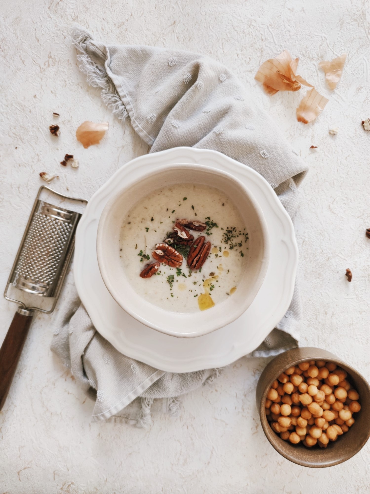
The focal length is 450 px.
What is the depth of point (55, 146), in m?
0.481
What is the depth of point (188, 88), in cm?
45.7
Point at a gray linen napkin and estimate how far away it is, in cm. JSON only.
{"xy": [172, 122], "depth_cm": 44.6}
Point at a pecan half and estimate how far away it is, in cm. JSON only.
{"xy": [198, 253], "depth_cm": 41.5}
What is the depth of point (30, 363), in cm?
48.7
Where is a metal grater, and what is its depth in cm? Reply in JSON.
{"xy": [45, 250], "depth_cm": 45.4}
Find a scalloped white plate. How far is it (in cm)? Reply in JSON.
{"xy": [214, 340], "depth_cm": 42.8}
